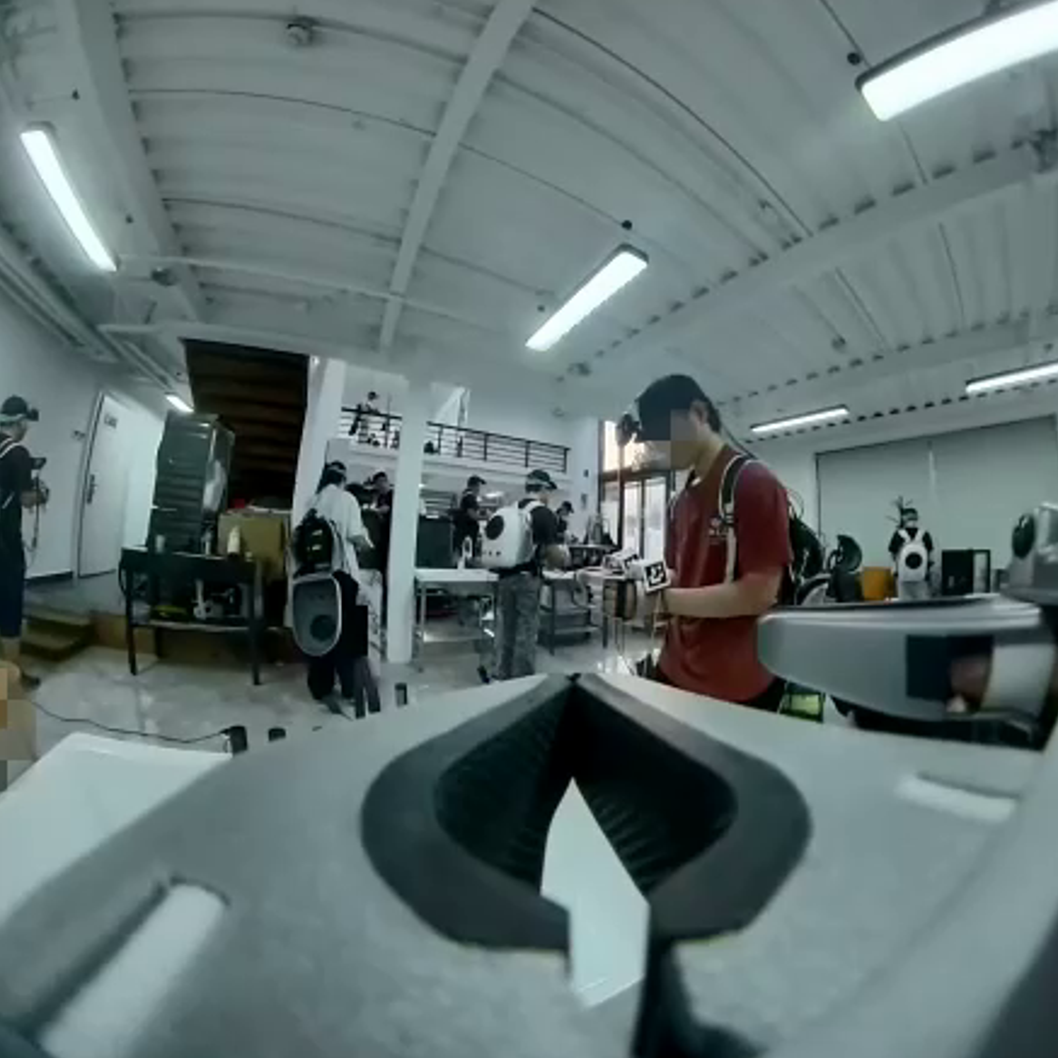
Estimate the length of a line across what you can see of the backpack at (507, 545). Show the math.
Physical span ≈ 41.8 cm
Endpoints: (507, 507), (507, 567)
Apparent span = 567 - 507 = 60 px
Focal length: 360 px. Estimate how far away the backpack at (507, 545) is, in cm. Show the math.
Distance = focal length × physical span / apparent span = 360 × 41.8 / 60 = 250.8 cm
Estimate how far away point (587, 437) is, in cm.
429.0
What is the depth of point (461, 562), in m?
3.500
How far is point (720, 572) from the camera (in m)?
0.843
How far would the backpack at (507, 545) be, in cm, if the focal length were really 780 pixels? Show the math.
Distance = focal length × physical span / apparent span = 780 × 41.8 / 60 = 543.4 cm
